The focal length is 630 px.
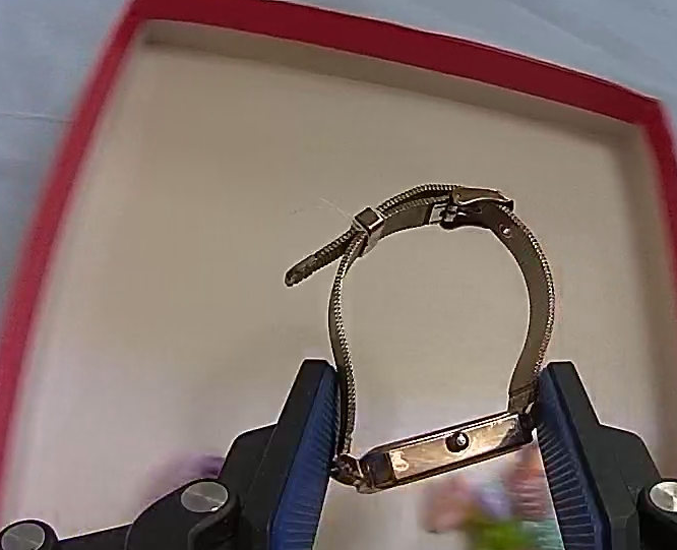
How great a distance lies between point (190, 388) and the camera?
17.9 centimetres

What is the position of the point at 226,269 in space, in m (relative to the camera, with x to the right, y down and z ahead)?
(-0.035, -0.001, 0.196)

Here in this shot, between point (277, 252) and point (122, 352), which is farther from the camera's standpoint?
point (277, 252)

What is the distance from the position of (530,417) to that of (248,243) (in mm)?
115

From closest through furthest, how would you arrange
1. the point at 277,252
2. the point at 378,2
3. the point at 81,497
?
the point at 81,497, the point at 277,252, the point at 378,2

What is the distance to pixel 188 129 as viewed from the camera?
21.3 centimetres

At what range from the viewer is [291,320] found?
0.194 metres

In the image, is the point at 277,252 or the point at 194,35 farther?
the point at 194,35

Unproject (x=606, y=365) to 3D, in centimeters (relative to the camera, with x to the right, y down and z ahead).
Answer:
(9.3, 3.3, 20.6)

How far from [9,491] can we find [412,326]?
0.134 meters

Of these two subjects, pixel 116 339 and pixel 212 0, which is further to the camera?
pixel 212 0

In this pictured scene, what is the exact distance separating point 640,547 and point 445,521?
10.8 cm

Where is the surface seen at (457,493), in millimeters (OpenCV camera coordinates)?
(33, 65, 174)

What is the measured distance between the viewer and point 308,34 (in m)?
0.223

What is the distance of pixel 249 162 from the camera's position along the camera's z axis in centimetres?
21.3

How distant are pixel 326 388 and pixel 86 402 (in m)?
0.090

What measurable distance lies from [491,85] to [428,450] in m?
0.170

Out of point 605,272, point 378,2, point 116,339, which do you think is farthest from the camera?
point 378,2

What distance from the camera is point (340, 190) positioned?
0.215 meters

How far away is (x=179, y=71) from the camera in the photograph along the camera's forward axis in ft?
0.726

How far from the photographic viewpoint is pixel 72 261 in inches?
7.34

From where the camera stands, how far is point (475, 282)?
211 mm

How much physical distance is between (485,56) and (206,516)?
0.199 m
